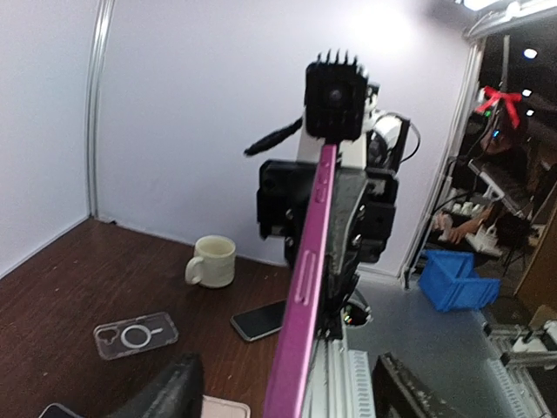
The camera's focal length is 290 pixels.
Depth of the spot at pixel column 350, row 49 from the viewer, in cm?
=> 61.6 centimeters
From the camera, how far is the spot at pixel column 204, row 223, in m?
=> 0.831 meters
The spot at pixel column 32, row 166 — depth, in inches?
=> 21.4 inches
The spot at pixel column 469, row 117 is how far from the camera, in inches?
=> 24.2 inches
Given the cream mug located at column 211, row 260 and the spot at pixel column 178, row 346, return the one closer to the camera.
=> the spot at pixel column 178, row 346
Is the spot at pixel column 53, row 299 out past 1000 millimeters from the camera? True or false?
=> false
